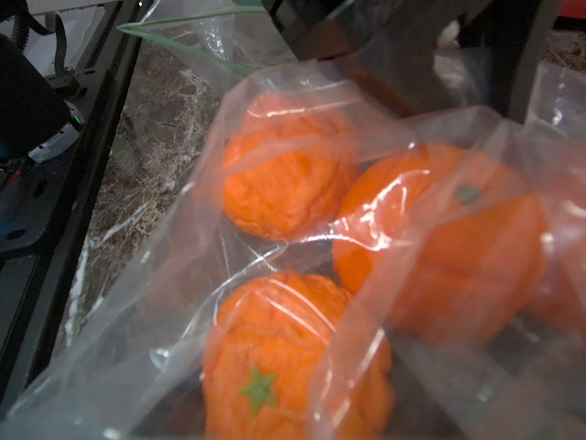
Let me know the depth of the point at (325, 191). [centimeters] About 8.8 centimeters
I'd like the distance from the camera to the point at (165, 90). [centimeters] About 24.8 centimeters
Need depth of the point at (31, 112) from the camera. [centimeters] About 17.4 centimeters
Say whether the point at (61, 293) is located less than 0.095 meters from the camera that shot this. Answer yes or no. No
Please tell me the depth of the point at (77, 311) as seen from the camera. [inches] About 5.5 inches
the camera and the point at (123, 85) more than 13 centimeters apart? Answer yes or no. Yes
